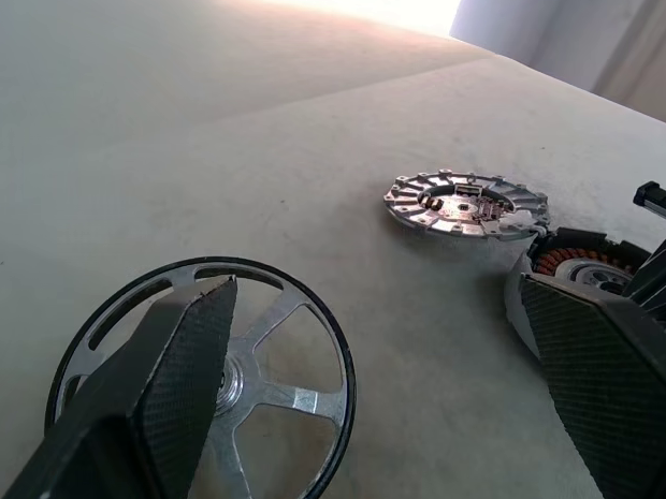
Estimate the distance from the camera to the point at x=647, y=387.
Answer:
~61 mm
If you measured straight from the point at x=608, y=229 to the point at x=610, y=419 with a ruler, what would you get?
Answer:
~249 mm
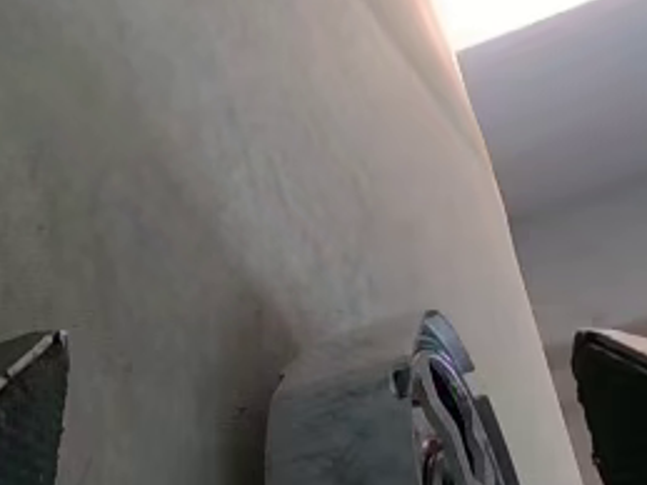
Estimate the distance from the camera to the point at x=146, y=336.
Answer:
~141 mm
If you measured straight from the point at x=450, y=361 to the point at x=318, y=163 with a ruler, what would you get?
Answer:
~87 mm
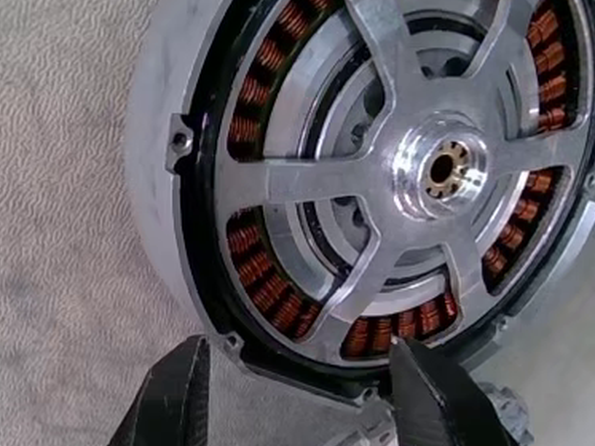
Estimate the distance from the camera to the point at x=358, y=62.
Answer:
~111 mm
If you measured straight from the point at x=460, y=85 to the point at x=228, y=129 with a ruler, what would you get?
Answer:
~49 mm
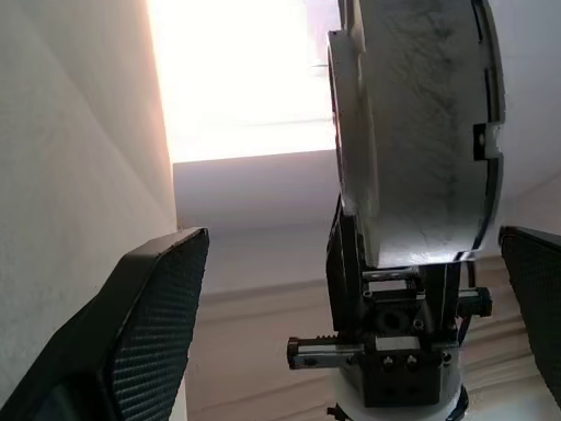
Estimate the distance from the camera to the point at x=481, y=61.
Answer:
~81 mm
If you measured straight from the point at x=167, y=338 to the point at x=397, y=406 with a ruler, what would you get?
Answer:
~137 mm
